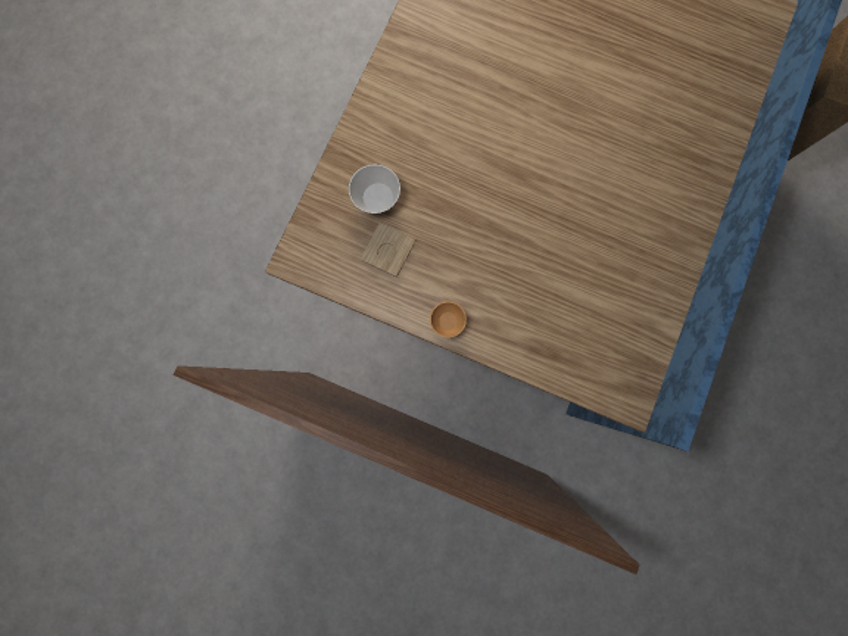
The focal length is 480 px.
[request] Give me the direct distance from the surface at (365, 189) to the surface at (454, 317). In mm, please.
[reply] 371
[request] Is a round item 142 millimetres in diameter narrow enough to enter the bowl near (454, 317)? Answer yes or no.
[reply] No.
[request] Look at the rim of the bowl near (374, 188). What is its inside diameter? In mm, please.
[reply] 111
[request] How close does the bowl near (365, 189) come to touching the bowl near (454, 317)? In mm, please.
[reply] 241
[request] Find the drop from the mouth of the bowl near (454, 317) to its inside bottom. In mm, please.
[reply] 32
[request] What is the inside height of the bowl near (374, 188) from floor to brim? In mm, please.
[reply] 53
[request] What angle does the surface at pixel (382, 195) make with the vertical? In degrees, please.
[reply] 89
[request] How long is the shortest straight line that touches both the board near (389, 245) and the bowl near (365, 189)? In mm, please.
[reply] 22
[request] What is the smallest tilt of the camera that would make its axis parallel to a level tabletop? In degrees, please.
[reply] 82
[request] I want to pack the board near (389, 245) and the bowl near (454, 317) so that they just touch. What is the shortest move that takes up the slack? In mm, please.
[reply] 119
